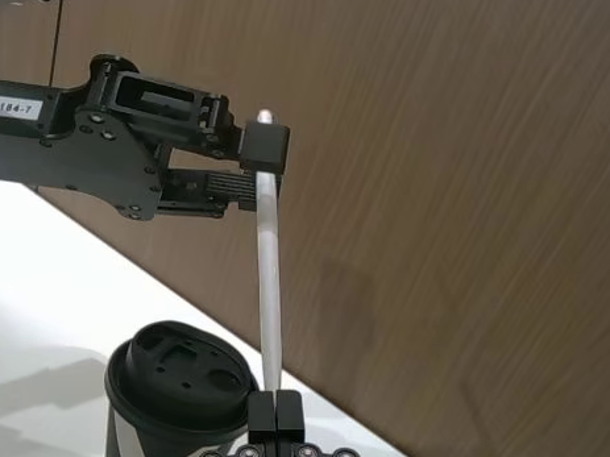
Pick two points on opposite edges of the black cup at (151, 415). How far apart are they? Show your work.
Physical size ≈ 9.5 cm
Opposite edges: (105, 452), (235, 350)
Size in pixels = √((235 − 105)² + (452 − 350)²) = 165 px
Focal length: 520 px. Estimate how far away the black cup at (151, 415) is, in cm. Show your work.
Distance from the camera = focal length × physical size / size in pixels = 520 × 9.5 / 165 = 29.9 cm
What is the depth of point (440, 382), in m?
0.422
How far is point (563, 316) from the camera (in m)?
0.357
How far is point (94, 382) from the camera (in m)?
0.415
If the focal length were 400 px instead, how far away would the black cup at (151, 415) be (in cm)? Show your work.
Distance from the camera = focal length × physical size / size in pixels = 400 × 9.5 / 165 = 23.0 cm
